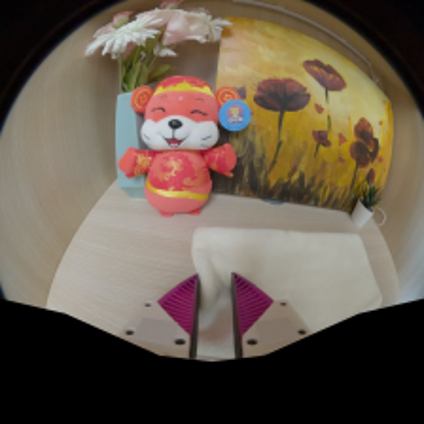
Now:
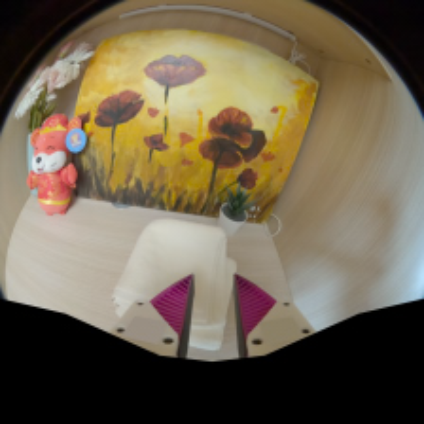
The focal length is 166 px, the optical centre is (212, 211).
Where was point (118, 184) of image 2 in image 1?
[279, 177]
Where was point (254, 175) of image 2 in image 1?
[373, 174]
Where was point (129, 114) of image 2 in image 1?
[297, 104]
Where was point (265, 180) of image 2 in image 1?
[378, 178]
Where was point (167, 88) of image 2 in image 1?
[326, 90]
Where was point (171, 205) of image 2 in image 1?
[323, 201]
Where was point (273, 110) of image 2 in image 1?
[379, 123]
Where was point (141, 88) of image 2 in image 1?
[304, 81]
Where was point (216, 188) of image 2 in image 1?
[355, 184]
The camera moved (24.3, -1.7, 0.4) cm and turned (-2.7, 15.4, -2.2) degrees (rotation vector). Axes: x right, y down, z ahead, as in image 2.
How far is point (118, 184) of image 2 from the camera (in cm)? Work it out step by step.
In image 1: (279, 177)
Lens distortion: too large to triangulate
Depth by eye ≈ 30.3 cm
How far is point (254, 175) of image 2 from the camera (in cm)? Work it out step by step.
In image 1: (373, 174)
Lens distortion: too large to triangulate
Depth by eye ≈ 33.2 cm
